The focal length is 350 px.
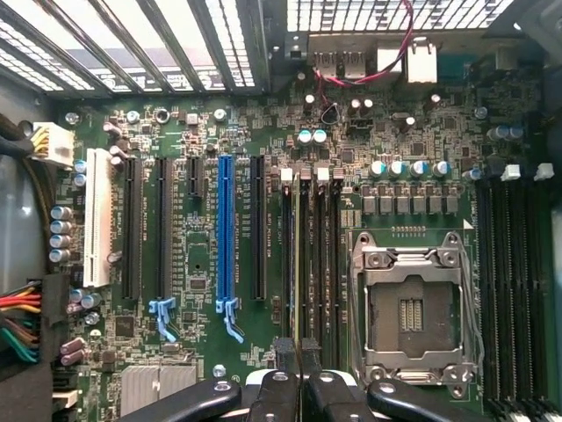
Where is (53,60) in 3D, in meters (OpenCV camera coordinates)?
(-0.122, -0.083, 0.183)

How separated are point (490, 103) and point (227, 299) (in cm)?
21.2

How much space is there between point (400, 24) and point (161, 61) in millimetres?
133

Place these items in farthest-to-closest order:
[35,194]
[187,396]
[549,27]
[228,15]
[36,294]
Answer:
[35,194] → [36,294] → [549,27] → [228,15] → [187,396]

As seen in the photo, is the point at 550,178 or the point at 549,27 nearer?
the point at 549,27

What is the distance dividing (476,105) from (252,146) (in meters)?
0.150

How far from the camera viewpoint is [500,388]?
0.212 meters

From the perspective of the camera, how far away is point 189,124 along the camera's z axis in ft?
0.747

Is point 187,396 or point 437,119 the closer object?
point 187,396

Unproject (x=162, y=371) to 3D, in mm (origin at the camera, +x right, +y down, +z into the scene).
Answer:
(-73, 97, 212)

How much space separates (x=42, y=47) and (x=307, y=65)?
0.146m

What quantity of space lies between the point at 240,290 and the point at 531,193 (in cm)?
19.6

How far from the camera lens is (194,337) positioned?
220mm

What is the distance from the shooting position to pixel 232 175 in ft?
0.716

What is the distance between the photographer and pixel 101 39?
0.166 m

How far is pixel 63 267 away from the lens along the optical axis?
225 mm

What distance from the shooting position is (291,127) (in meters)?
0.228

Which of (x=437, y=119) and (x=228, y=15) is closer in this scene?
(x=228, y=15)

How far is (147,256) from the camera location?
0.737ft

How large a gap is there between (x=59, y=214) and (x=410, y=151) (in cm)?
23.0

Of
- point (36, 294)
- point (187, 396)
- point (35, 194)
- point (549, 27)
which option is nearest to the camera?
point (187, 396)

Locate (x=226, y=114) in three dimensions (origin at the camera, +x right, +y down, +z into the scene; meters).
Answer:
(-0.036, -0.066, 0.228)

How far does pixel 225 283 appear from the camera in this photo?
21.5 centimetres
